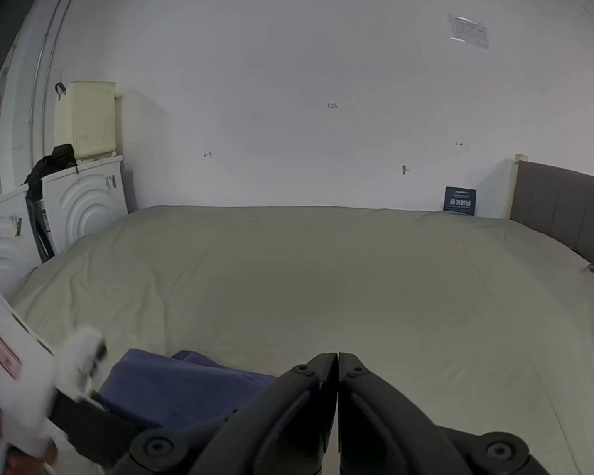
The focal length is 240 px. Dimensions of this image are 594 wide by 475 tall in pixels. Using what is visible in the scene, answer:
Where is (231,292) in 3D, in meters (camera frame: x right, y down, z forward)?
(-0.124, 0.101, 0.423)

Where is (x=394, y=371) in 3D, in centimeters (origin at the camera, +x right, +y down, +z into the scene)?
(11.5, 16.6, 24.2)

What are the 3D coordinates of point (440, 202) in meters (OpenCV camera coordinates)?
(0.679, -0.177, 0.976)

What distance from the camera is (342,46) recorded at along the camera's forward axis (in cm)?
82.6

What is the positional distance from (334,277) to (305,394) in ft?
1.301

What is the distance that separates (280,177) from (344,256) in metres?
0.678

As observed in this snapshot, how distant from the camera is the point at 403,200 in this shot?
1.019 m

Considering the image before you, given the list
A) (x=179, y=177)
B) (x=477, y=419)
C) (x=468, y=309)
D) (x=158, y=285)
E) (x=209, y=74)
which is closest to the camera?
(x=477, y=419)

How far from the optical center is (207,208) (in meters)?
1.110

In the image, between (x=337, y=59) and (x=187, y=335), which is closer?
(x=187, y=335)

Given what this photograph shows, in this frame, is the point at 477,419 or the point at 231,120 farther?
the point at 231,120

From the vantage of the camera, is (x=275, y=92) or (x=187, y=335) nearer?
(x=187, y=335)

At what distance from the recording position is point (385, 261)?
50.4 cm

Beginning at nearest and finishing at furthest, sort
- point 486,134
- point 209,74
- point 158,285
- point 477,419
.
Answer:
point 477,419
point 158,285
point 486,134
point 209,74

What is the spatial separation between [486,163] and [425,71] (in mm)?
530

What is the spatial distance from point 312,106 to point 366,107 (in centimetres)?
23.7

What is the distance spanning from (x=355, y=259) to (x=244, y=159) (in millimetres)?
825

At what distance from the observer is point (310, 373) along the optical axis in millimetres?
83

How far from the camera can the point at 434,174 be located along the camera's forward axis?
94.1 cm

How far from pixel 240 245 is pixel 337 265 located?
0.281 m

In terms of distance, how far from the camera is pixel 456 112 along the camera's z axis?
2.671 feet

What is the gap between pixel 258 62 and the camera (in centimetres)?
92.5

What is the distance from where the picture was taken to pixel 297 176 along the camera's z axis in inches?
42.68
